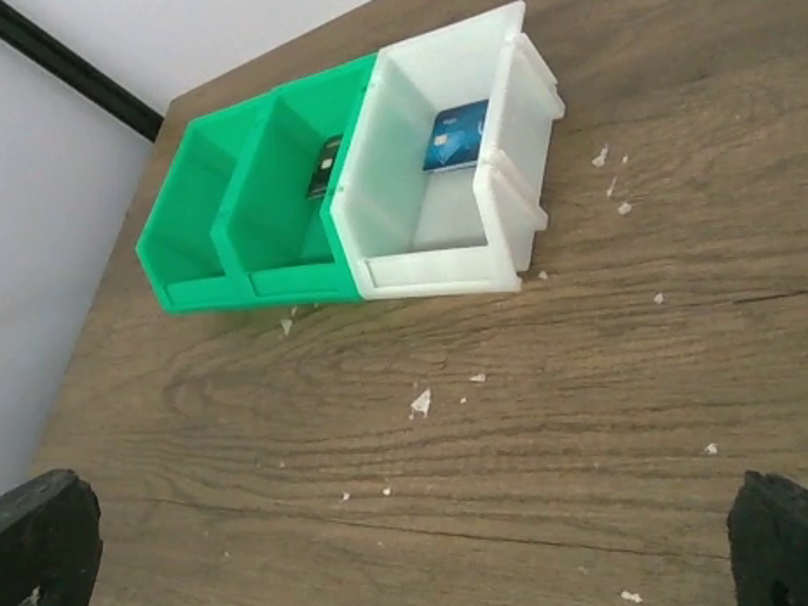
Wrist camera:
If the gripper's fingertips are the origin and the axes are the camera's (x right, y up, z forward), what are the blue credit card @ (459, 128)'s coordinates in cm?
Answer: (4.1, 14.1, 42.0)
